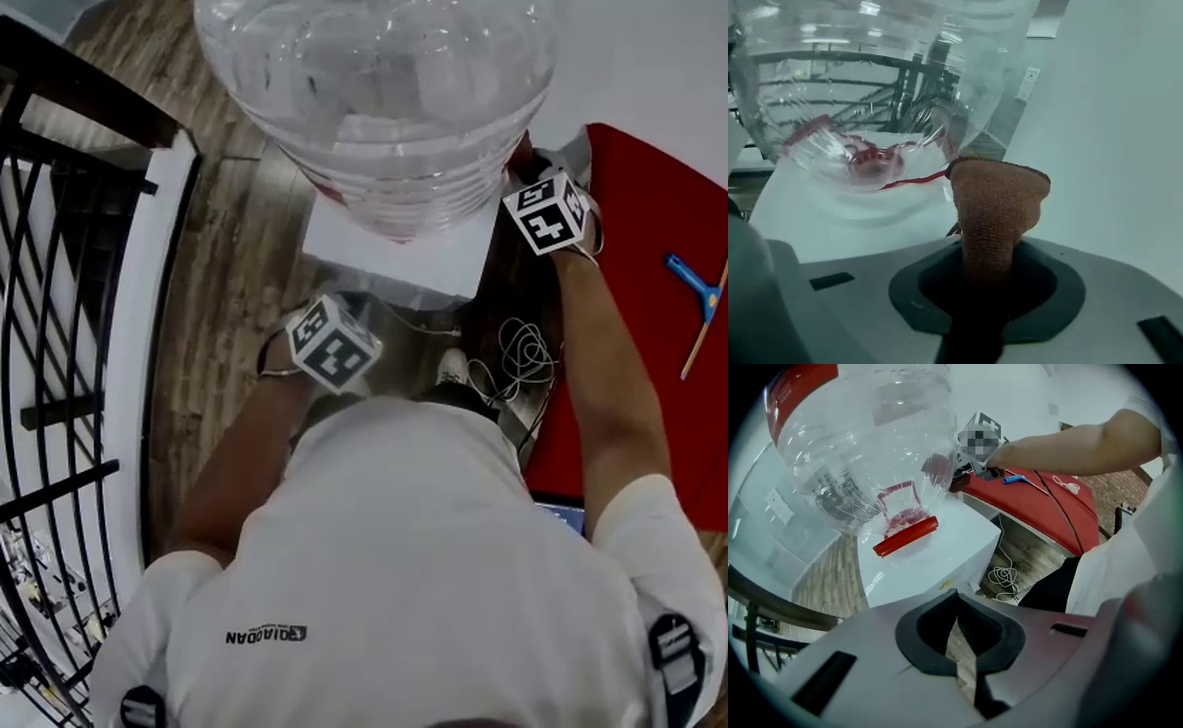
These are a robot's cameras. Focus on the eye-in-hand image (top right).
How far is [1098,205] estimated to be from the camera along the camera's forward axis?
177 mm

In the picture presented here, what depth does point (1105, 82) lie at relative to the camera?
12.9 centimetres

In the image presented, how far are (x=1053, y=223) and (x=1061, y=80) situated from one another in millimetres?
307

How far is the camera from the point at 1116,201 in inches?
5.84

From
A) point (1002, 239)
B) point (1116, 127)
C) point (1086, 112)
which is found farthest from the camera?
point (1086, 112)

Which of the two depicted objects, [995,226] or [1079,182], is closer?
[995,226]

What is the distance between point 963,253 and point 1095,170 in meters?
0.254

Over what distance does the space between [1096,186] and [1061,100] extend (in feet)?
0.589

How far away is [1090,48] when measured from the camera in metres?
0.128

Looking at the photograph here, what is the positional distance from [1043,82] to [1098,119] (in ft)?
0.492

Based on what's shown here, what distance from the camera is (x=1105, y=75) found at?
0.404 feet

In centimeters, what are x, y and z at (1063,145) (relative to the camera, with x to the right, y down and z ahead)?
(20.5, -6.7, 22.5)

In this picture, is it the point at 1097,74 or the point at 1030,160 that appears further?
the point at 1030,160

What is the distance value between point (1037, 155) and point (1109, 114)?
16.6 centimetres

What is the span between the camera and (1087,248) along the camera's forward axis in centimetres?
19.5

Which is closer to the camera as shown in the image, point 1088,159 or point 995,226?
point 995,226

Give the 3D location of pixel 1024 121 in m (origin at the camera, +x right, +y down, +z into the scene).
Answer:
(0.160, -0.142, 0.297)

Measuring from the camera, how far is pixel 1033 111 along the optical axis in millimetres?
274

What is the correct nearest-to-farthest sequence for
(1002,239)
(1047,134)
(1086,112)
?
1. (1002,239)
2. (1086,112)
3. (1047,134)

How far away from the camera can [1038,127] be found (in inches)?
10.57

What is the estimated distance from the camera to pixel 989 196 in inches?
3.18

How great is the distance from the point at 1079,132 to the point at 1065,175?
0.088m

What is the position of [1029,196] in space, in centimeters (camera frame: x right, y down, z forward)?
(4.4, 1.0, 8.1)
